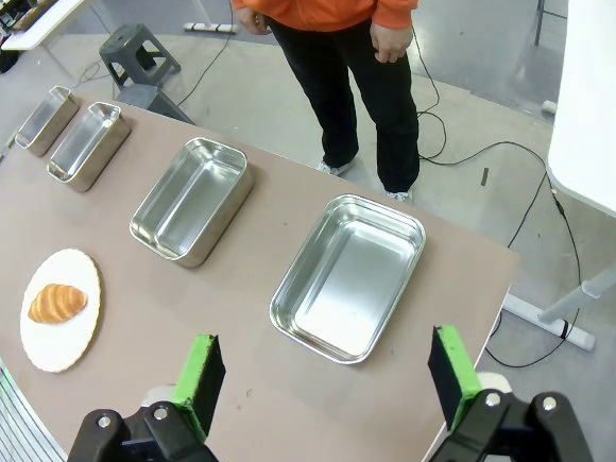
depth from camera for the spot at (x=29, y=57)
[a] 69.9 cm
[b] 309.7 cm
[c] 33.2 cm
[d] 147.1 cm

[b] 309.7 cm

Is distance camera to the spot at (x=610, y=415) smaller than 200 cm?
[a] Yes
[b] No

[a] Yes

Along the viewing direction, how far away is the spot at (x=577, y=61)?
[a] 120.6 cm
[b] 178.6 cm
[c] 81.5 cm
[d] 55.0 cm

[d] 55.0 cm

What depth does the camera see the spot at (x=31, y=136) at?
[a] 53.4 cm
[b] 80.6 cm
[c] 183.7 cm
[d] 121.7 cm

[b] 80.6 cm

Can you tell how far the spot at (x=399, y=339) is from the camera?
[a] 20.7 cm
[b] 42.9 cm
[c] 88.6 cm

[b] 42.9 cm

